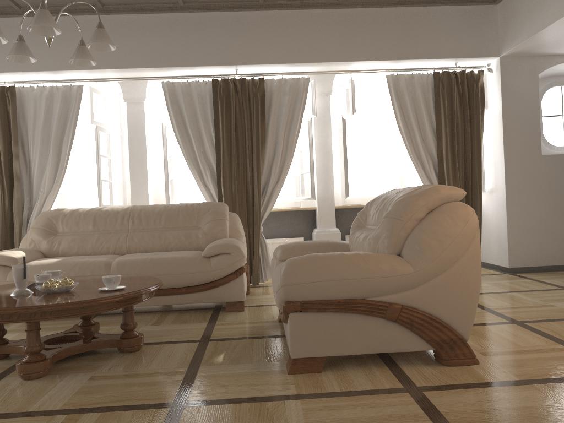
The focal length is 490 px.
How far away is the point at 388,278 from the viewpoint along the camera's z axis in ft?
7.71

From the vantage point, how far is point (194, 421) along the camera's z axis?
1.88 m

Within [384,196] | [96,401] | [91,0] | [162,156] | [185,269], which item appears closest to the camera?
[96,401]

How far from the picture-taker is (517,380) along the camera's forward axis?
2154mm

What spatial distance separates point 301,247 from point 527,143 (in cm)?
325

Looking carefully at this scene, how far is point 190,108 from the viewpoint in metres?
5.20

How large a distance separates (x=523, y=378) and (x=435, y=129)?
3598 millimetres

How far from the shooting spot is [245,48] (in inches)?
199

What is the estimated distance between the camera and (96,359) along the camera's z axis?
2.75 metres

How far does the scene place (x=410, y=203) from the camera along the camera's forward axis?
2538 mm

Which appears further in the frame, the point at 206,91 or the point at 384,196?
the point at 206,91

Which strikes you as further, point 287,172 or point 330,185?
point 330,185

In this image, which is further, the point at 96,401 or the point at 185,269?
the point at 185,269

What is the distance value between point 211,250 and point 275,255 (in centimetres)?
69

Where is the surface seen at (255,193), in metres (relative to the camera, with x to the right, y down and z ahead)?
(-0.28, -0.19, 5.15)

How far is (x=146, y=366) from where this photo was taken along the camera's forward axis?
8.49ft

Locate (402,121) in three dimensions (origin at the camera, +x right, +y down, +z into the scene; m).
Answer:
(1.30, -0.97, 5.29)

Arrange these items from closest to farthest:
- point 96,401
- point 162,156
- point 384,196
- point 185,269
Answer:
point 96,401, point 384,196, point 185,269, point 162,156

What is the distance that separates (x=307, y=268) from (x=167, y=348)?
1119mm

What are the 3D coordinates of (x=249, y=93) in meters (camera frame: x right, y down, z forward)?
(-0.34, -1.25, 5.19)

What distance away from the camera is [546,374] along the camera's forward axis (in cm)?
220

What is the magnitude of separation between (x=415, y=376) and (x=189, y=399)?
1027 mm

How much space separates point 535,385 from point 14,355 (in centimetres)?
281
